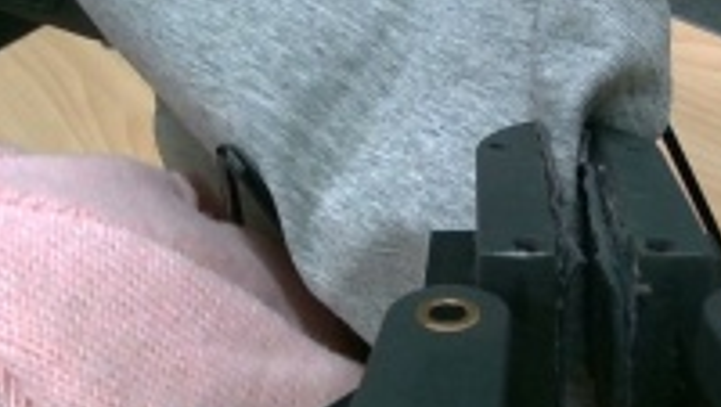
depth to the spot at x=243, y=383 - 13.0cm
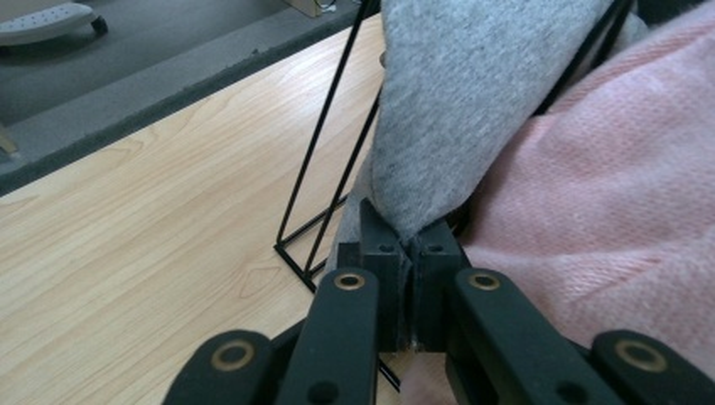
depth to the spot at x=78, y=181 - 28.1cm
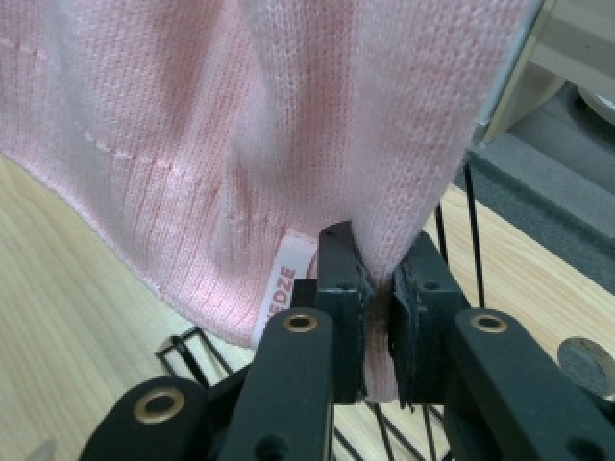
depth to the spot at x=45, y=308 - 33.7cm
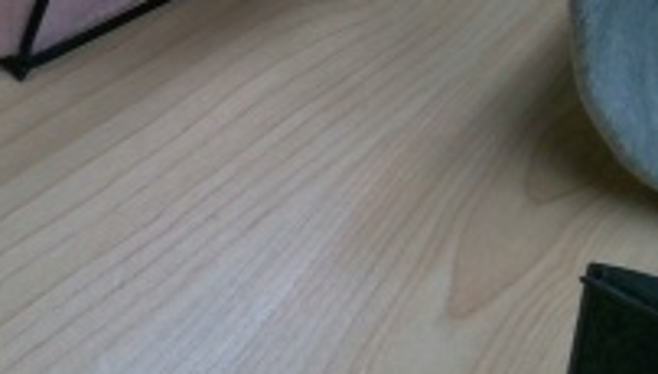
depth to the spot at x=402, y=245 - 20.6cm
